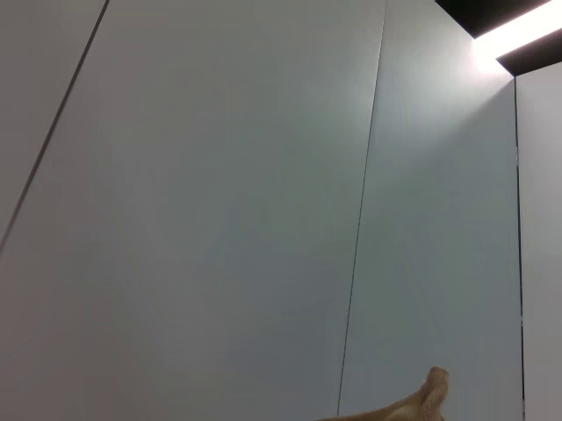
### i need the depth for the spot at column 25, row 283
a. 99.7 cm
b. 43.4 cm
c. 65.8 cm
b.

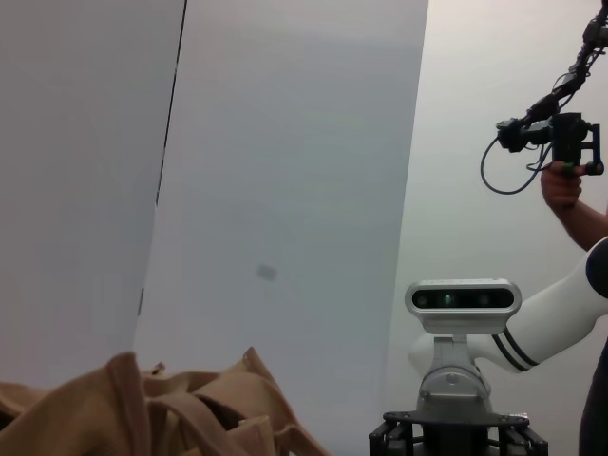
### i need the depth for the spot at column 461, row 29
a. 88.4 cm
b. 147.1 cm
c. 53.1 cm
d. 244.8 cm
b.

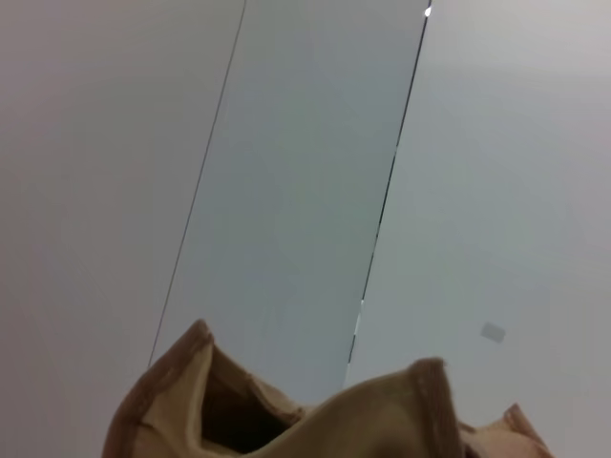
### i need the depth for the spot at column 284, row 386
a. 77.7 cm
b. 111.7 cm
a.

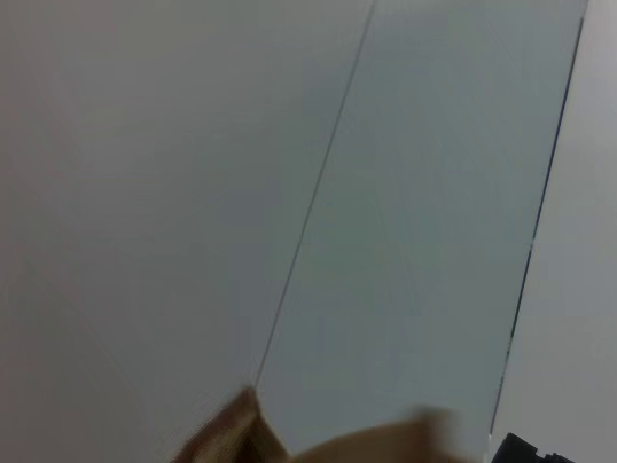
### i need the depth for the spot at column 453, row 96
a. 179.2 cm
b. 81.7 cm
b.

